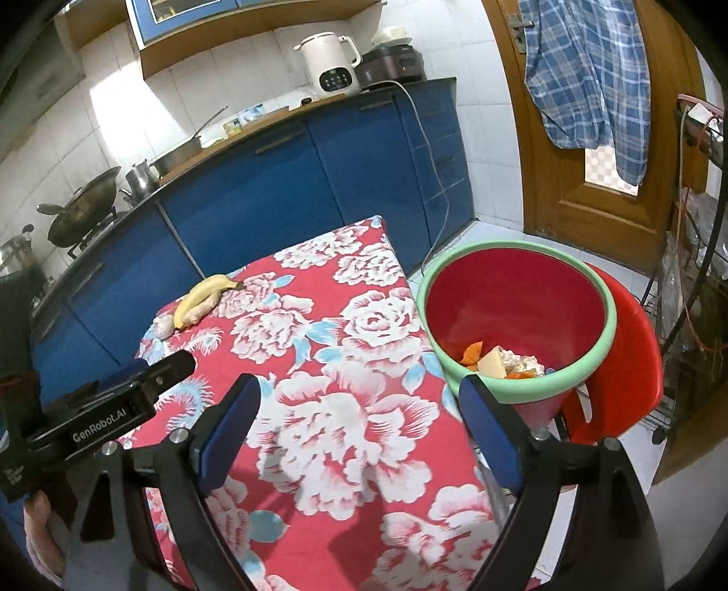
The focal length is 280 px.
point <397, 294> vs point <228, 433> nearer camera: point <228, 433>
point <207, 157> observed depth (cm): 54.9
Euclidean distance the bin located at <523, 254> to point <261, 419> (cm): 40.1
